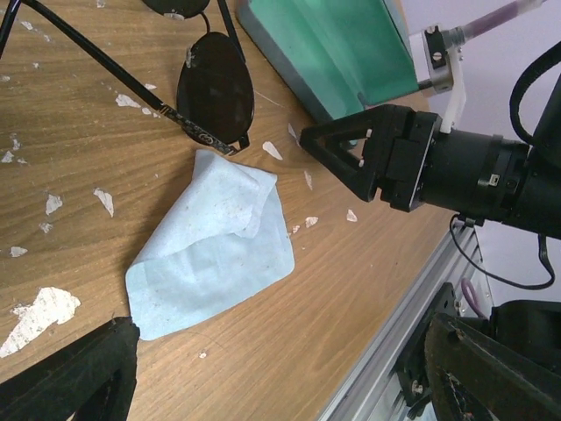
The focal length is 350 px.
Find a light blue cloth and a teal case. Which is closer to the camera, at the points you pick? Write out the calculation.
Light blue cloth: pixel (221, 246), depth ≈ 22.6 cm
Teal case: pixel (339, 52), depth ≈ 31.8 cm
Compare the depths: 22.6 < 31.8
Answer: light blue cloth
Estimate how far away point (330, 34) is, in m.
0.308
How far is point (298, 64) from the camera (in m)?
0.290
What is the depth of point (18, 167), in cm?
15.2
